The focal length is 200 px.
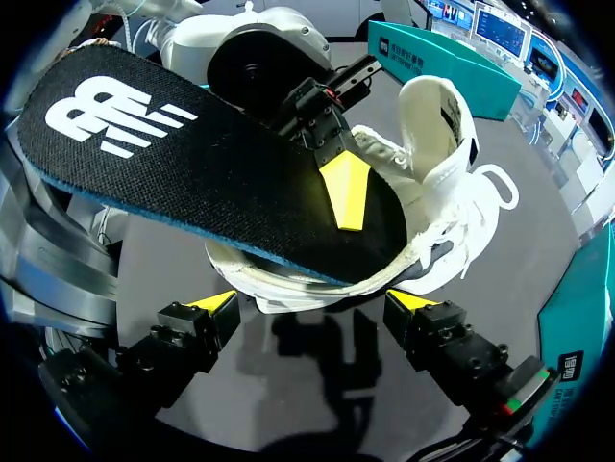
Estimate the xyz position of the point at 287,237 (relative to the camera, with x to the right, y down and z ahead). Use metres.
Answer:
(-0.009, 0.006, 0.077)

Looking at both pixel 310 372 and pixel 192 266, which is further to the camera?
pixel 192 266

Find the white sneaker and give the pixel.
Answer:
(438, 135)

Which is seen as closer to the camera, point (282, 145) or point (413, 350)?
point (413, 350)

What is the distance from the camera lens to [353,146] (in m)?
0.105

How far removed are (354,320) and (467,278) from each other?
13.9 cm

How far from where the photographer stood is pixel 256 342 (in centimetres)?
16.9

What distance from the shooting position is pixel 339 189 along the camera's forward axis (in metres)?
0.100

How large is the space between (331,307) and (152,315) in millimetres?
226

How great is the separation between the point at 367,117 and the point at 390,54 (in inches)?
10.86

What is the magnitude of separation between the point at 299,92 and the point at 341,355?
22.1 centimetres

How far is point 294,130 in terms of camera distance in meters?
0.137

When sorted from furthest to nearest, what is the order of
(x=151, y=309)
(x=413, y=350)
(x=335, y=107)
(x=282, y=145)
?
(x=151, y=309)
(x=335, y=107)
(x=282, y=145)
(x=413, y=350)

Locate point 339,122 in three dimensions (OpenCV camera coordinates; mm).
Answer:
(16, -59, 110)

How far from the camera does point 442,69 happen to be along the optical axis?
0.774ft

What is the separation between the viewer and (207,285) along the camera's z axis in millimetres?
198

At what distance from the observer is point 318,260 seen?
0.277ft

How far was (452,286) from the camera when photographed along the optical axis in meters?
0.174
